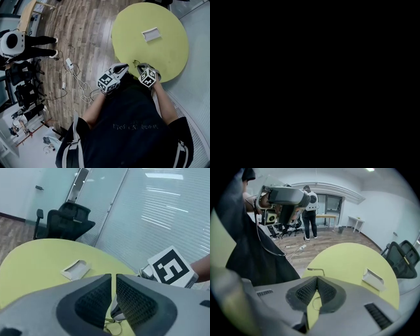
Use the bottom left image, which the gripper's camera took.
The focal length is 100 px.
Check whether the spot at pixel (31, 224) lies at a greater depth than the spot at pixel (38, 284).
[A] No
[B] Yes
B
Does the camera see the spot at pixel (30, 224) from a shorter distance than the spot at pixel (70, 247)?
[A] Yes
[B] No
B
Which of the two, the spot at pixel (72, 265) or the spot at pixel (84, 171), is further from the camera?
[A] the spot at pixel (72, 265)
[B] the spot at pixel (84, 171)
B
